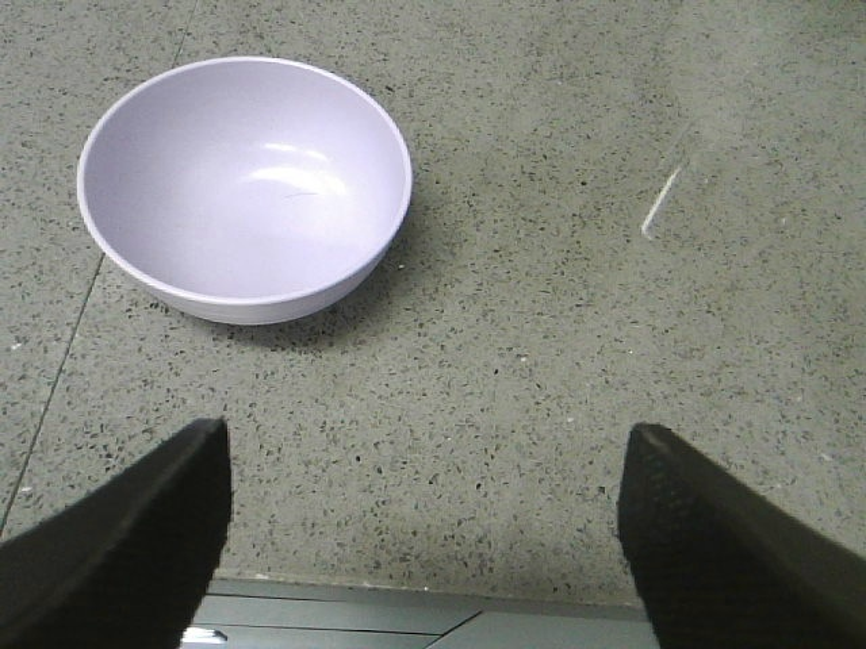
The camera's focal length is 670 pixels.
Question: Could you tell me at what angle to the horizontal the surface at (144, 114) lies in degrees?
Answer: 65 degrees

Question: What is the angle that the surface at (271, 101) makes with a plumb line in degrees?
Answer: 27 degrees

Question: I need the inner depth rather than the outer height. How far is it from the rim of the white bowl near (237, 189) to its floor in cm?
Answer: 4.8 cm

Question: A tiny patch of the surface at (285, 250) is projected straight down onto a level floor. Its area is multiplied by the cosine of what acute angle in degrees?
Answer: 4 degrees

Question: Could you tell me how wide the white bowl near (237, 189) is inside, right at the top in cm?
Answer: 12.6 cm

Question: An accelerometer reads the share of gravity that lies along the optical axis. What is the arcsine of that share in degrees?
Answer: 60 degrees

